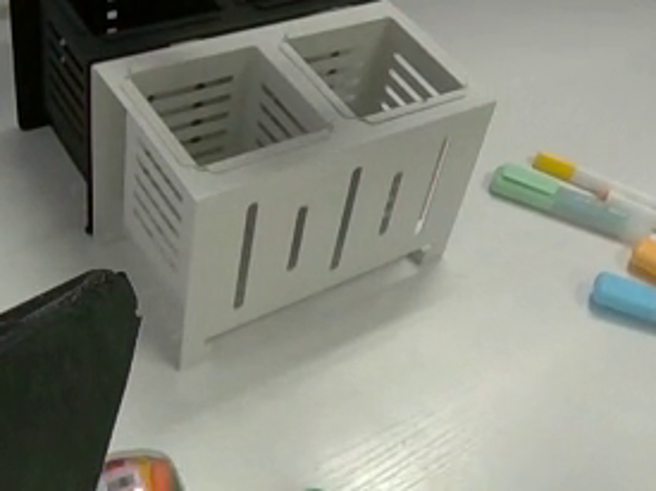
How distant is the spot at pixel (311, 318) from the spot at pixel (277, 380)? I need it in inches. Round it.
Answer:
2 in.
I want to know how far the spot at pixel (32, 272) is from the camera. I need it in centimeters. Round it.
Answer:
55 cm.
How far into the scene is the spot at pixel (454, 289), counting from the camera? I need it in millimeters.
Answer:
587 mm.
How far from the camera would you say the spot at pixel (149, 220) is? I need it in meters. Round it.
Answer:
0.50 m.
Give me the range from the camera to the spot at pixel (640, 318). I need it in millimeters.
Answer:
587 mm.
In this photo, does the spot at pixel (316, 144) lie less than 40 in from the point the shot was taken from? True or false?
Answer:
True.
